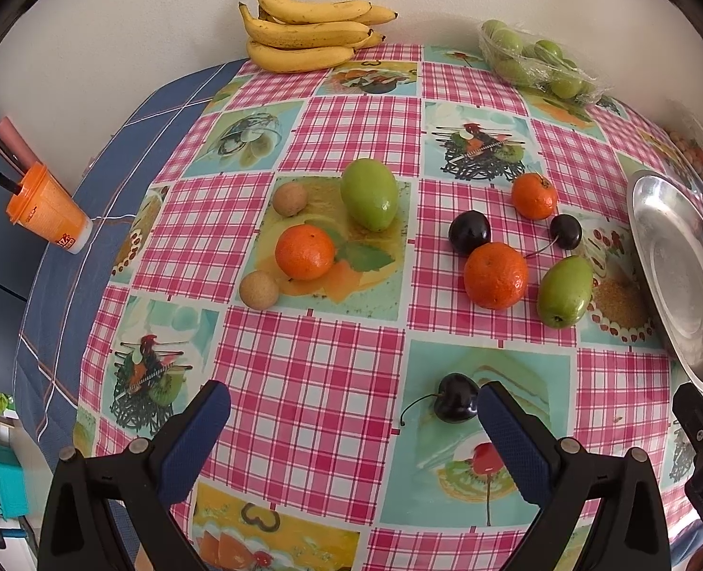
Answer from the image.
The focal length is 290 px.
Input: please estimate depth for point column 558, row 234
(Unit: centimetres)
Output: roughly 17.7 centimeters
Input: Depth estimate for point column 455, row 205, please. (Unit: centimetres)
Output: roughly 20.8 centimeters
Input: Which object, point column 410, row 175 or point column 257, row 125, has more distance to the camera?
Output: point column 257, row 125
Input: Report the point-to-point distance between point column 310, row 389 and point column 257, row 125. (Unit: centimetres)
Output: roughly 27.9 centimeters
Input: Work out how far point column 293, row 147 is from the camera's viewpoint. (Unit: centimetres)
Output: roughly 25.7 centimeters
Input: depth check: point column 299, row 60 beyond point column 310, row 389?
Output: yes
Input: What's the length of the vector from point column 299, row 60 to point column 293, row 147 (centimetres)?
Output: roughly 18.4 centimeters
